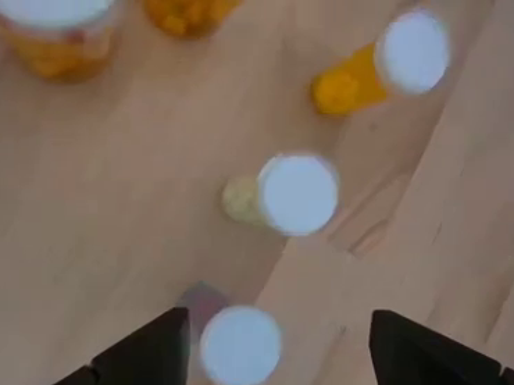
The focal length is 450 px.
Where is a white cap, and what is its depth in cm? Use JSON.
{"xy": [239, 353], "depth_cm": 14.6}
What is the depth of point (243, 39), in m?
0.200
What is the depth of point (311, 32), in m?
0.209
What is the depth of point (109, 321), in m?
0.193
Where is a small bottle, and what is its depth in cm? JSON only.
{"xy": [395, 68], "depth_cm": 15.3}
